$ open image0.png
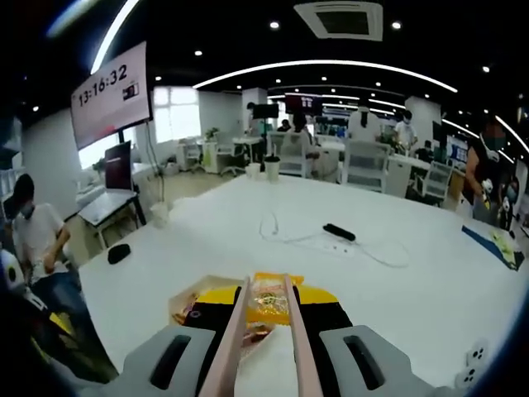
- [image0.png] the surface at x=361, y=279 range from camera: 362 millimeters.
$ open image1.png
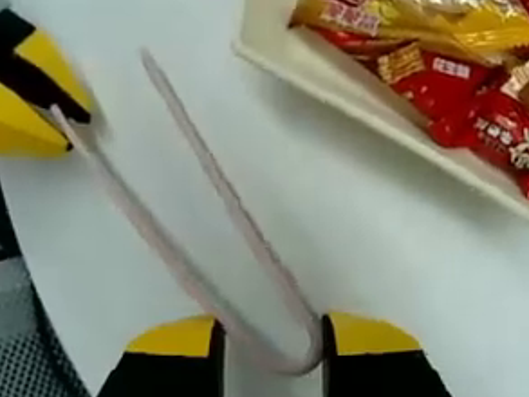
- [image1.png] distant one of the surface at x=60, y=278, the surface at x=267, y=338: The surface at x=60, y=278.
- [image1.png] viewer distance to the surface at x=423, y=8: 108 millimeters.
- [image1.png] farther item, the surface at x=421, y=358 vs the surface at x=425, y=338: The surface at x=425, y=338.
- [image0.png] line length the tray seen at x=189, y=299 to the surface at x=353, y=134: 2210 millimeters.
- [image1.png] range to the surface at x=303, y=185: 137 millimeters.
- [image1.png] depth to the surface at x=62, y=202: 170 millimeters.
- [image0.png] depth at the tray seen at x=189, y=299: 308 millimeters.
